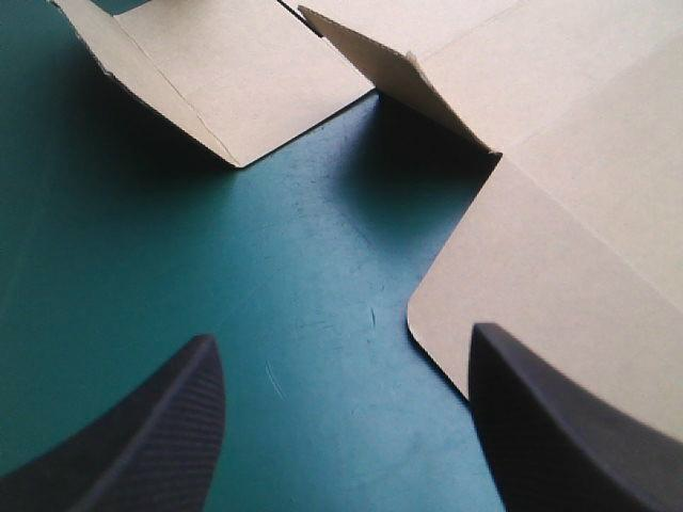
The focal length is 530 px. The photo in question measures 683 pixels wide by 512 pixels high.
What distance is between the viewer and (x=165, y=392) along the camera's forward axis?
0.091 m

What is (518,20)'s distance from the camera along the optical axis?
353 millimetres

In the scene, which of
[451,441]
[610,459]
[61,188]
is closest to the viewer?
[610,459]

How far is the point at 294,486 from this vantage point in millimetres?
213

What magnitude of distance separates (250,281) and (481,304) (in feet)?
0.369

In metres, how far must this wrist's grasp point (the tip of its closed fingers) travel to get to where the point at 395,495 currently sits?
0.118

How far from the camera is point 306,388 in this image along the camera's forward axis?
0.233 m

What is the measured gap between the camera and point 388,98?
32.4 cm

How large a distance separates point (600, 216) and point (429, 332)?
0.358ft

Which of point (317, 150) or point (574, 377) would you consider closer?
point (574, 377)

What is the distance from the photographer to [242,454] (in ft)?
0.725

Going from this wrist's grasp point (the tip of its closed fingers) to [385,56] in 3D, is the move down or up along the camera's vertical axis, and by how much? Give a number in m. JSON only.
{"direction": "up", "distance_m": 0.114}

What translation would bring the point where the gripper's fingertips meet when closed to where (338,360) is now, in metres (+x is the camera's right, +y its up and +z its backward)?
(-0.001, -0.028, -0.119)

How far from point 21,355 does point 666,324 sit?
0.968 ft

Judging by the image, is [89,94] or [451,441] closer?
[451,441]

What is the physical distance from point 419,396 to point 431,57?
0.709ft

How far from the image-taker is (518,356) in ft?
0.322

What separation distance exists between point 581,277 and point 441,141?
106mm

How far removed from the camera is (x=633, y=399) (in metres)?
0.222

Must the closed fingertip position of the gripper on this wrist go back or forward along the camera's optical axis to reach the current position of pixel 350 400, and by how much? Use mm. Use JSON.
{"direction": "forward", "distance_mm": 109}

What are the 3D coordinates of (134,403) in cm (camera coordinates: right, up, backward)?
(-3.4, -2.9, -8.8)

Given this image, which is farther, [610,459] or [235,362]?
[235,362]

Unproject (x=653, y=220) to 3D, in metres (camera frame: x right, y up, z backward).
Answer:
(0.158, 0.005, -0.266)

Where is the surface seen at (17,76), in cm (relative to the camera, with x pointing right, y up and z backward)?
(-21.2, 10.2, -35.3)

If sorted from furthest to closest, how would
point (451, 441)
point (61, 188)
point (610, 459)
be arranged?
point (61, 188), point (451, 441), point (610, 459)

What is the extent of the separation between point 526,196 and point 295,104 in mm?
147

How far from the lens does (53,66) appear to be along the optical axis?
35.7cm
